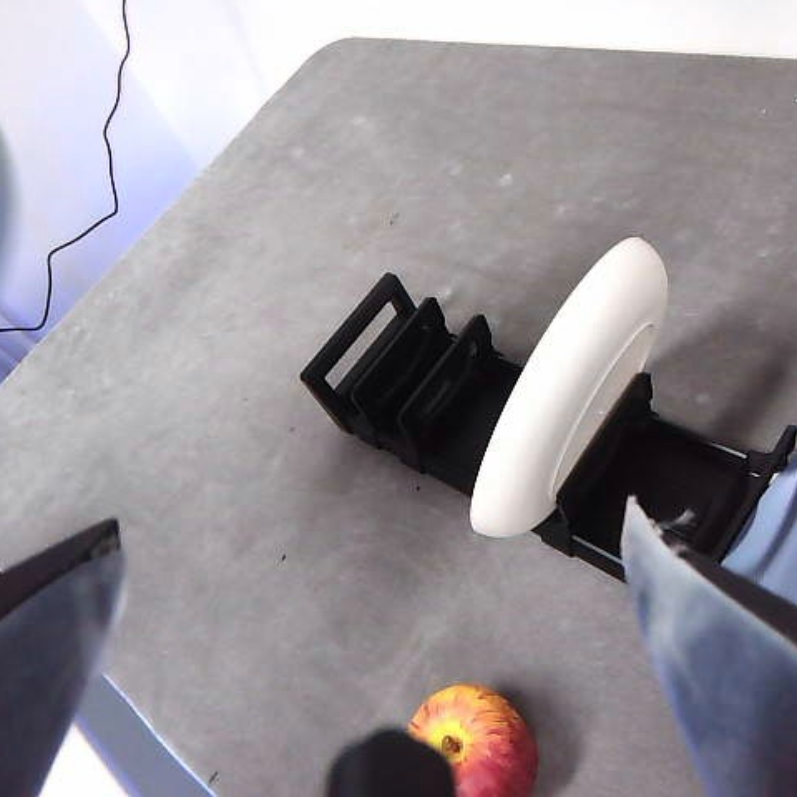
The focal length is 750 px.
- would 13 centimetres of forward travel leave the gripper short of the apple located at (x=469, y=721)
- Yes
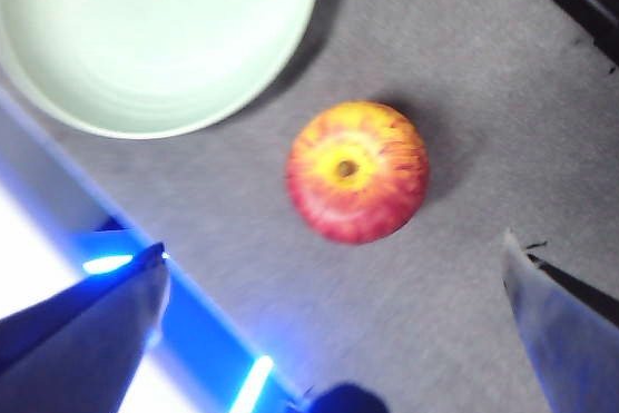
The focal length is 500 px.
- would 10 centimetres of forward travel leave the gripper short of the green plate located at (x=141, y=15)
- Yes
